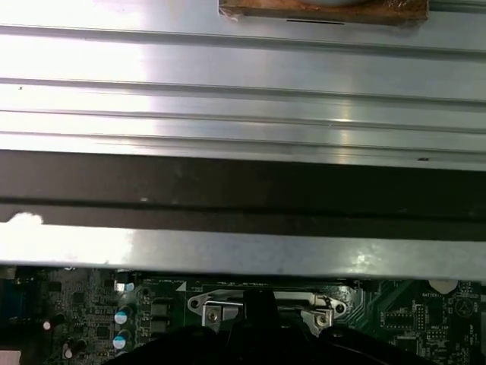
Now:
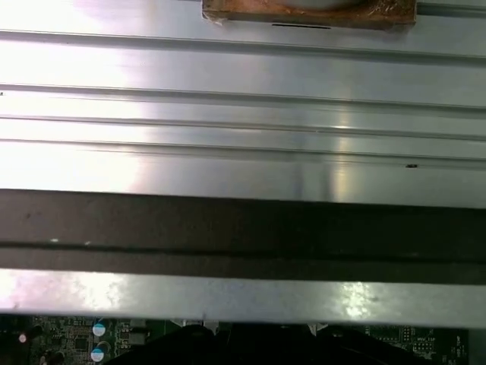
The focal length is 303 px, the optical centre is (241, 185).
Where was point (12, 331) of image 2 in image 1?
[35, 319]
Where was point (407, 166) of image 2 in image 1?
[418, 159]
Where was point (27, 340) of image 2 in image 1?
[51, 327]
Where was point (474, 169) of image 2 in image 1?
[485, 163]
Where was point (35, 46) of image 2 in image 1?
[54, 41]
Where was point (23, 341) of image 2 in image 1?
[47, 328]
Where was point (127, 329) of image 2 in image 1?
[147, 318]
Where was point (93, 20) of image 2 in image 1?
[110, 16]
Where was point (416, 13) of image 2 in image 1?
[428, 9]
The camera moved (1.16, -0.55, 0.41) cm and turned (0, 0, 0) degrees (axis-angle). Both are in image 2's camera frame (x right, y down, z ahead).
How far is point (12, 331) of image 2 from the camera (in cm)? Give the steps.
Match in image 1: (35, 319)
Lens distortion: small
Corrected for the turn = (35, 319) rotated by (0, 0, 0) degrees = (35, 319)
Shift in x = 35 - 12 = 23 px
Pixels from centre = 35 - 241 = -206 px
Depth = (focal length * move right - pixels from centre * move ahead) / shift = (303 * 1.16 - (-206) * 0.41) / 23 = (351.48 - (-84.46)) / 23 = 435.94 / 23 = 19.0 cm
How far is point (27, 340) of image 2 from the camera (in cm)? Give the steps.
Match in image 1: (51, 327)
Lens distortion: small
Corrected for the turn = (51, 327) rotated by (0, 0, 0) degrees = (51, 327)
Shift in x = 51 - 27 = 24 px
Pixels from centre = 51 - 241 = -190 px
Depth = (focal length * move right - pixels from centre * move ahead) / shift = (303 * 1.16 - (-190) * 0.41) / 24 = (351.48 - (-77.9)) / 24 = 429.38 / 24 = 17.9 cm
